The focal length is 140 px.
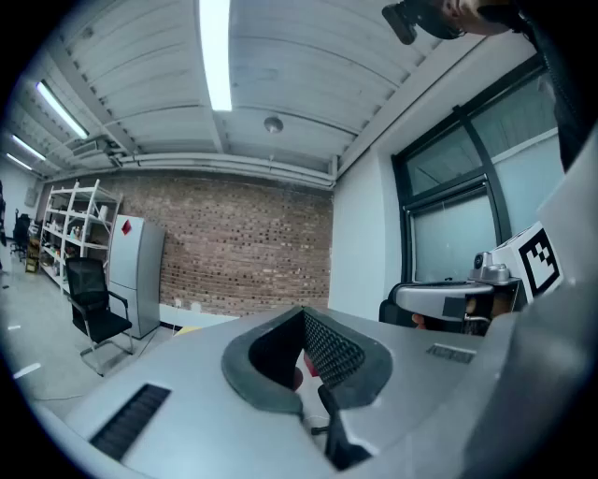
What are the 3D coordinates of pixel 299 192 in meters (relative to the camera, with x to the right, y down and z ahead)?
(-0.031, -0.749, 2.252)

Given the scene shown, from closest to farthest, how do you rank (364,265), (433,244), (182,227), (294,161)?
1. (433,244)
2. (364,265)
3. (182,227)
4. (294,161)

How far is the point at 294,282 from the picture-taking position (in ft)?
6.666

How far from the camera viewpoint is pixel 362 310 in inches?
53.11

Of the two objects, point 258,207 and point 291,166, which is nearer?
point 291,166

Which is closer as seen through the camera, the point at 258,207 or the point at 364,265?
the point at 364,265

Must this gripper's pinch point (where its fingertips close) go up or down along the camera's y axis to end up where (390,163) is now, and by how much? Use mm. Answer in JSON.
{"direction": "up", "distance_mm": 935}

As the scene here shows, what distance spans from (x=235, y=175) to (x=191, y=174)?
0.758 metres

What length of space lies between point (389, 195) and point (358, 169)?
0.668 m

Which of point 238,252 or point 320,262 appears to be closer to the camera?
point 238,252

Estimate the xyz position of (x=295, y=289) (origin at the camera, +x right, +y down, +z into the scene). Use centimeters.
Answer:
(-8.3, 77.0, 202.0)

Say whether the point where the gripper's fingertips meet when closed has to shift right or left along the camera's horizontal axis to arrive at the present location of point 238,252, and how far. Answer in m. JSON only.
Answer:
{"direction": "left", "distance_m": 0.890}

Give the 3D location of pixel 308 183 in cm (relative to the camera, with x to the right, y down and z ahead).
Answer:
(12.1, -87.5, 219.6)

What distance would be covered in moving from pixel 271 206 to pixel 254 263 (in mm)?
886

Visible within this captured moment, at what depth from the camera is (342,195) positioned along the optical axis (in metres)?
2.100

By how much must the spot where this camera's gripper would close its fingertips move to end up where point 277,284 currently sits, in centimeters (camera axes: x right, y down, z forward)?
(-34.5, 62.8, 185.4)

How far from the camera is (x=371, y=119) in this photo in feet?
4.067

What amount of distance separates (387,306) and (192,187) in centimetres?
279.9

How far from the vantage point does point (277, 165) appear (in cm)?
176.3

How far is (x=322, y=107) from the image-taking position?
1193 mm

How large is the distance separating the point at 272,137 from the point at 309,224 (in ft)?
4.536

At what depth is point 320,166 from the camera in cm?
220.5

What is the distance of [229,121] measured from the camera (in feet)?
4.444

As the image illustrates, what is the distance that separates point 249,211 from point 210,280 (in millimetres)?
1123

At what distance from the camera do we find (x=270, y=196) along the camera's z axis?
2.112m

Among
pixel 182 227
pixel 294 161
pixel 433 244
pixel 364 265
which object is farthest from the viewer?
pixel 294 161

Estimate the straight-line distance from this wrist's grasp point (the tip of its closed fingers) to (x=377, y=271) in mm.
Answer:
1363
